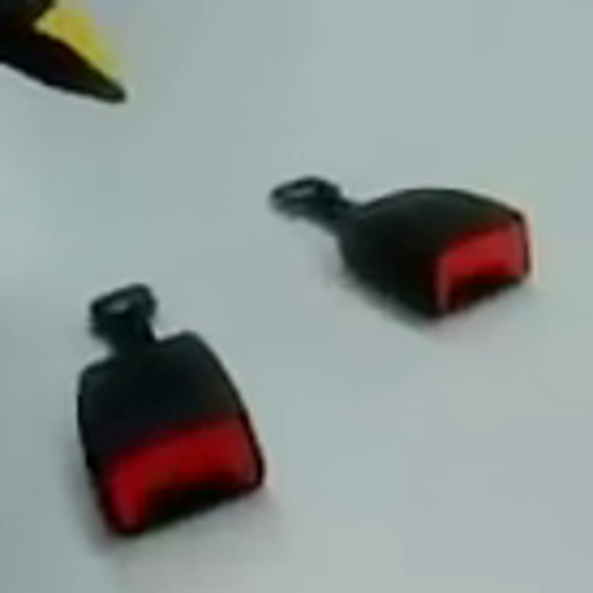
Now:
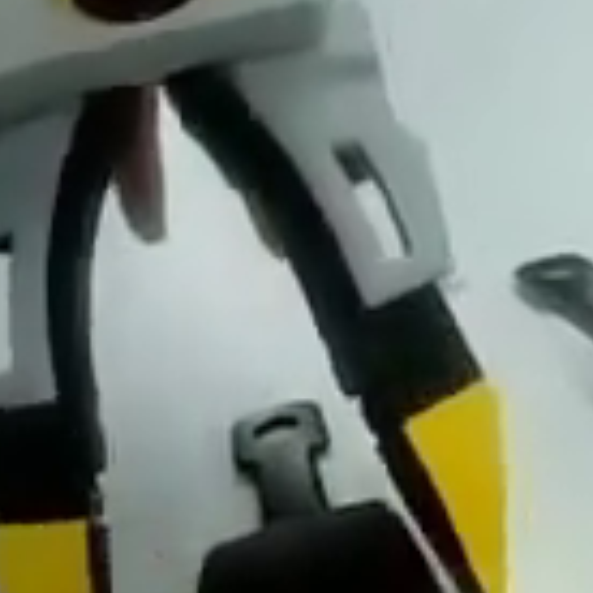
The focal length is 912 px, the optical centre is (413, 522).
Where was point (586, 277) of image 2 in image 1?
[322, 191]
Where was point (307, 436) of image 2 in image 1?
[139, 303]
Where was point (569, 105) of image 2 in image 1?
[310, 65]
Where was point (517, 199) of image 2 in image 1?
[268, 144]
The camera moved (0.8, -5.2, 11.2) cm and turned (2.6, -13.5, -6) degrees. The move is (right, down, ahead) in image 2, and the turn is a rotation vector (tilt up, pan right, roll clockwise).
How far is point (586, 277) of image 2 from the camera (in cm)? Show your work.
Match in image 1: (322, 191)
Lens distortion: too large to triangulate
Estimated depth ≈ 31.4 cm
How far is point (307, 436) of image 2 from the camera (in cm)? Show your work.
Match in image 1: (139, 303)
Lens distortion: too large to triangulate
Estimated depth ≈ 26.5 cm
